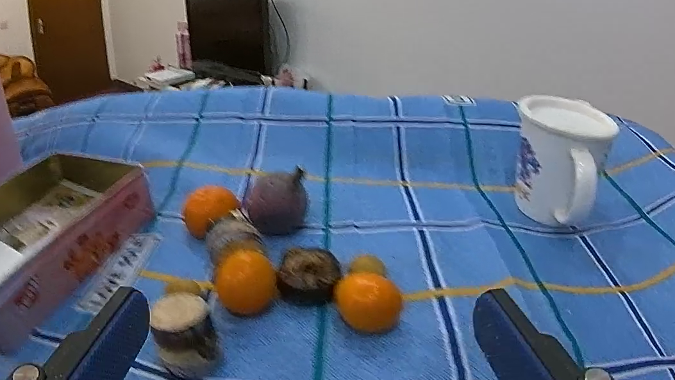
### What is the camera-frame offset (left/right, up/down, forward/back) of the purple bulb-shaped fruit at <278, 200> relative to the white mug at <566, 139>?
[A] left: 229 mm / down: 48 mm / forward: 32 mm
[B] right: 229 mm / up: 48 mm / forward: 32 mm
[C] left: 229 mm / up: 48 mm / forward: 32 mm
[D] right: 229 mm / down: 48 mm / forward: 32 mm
[A]

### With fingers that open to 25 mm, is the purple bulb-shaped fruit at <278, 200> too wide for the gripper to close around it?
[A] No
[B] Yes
[B]

